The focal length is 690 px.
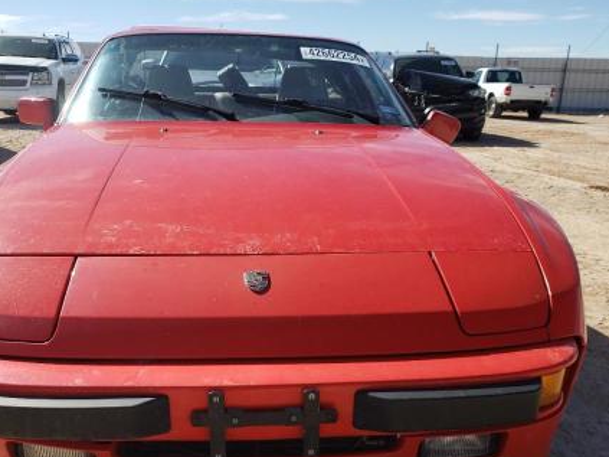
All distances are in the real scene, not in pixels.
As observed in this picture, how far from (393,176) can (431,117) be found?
1.23 metres

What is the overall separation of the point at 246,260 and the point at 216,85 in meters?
1.48

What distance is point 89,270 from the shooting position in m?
1.63

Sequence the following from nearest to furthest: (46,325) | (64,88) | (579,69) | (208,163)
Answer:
1. (46,325)
2. (208,163)
3. (64,88)
4. (579,69)

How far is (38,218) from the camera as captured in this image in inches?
70.9

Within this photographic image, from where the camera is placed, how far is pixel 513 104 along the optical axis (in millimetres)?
21010

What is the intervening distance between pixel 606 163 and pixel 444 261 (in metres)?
10.6

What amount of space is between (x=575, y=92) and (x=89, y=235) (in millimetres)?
30199

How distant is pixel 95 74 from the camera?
9.76ft

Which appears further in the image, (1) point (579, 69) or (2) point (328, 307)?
(1) point (579, 69)

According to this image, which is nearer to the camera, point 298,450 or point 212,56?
point 298,450

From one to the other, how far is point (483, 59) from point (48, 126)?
2809 centimetres

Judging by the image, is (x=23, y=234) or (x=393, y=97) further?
(x=393, y=97)

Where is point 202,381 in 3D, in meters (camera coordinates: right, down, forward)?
(-0.23, 0.35, 1.53)

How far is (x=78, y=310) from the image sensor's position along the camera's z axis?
155cm

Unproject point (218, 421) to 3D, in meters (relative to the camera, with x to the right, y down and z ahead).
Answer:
(-0.20, 0.44, 1.54)

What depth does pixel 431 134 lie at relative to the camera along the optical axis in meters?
3.10

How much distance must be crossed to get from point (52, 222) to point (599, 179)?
29.3 feet

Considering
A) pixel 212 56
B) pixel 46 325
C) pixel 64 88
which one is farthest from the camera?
pixel 64 88

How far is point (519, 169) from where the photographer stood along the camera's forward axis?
9.90 m

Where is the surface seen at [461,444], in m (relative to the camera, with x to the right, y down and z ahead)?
(0.40, 0.55, 1.75)

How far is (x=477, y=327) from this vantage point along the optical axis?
1.69 meters

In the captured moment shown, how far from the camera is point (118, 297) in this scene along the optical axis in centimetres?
158
